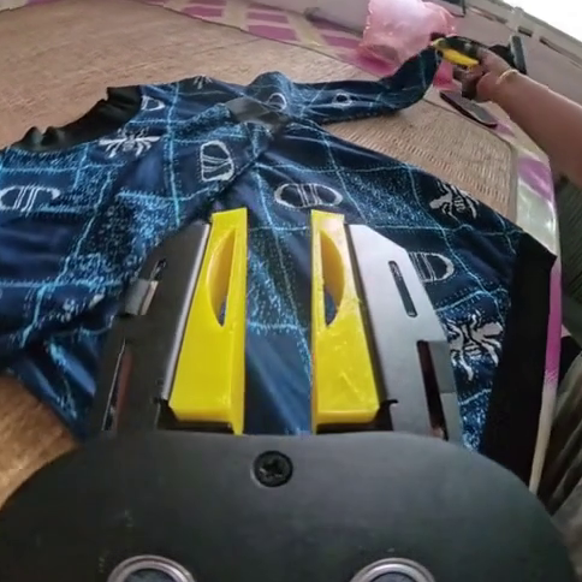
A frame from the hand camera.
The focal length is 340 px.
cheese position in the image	no cheese in view
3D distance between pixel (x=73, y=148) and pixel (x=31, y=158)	90 millimeters
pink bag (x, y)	(x=399, y=27)
